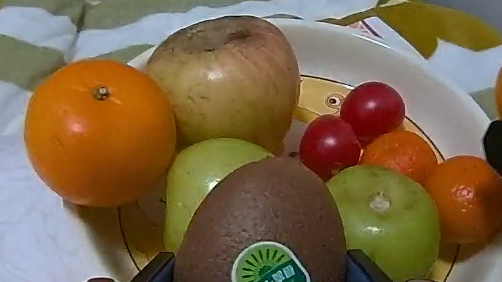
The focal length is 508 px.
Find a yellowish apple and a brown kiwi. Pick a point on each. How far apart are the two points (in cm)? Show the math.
Yellowish apple: at (226, 84), depth ~ 20.1 cm
Brown kiwi: at (260, 263), depth ~ 12.9 cm
Difference across the image ~ 5.7 cm
Depth difference = 20.1 - 12.9 = 7.2 cm
Straight-line distance = sqrt(difference across the image**2 + depth difference**2) = sqrt(5.7**2 + 7.2**2) = 9.2 cm
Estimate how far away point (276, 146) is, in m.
0.23
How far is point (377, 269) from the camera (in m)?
0.13
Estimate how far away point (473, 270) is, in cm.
19.1
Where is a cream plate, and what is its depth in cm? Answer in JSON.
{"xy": [435, 103], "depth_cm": 25.9}
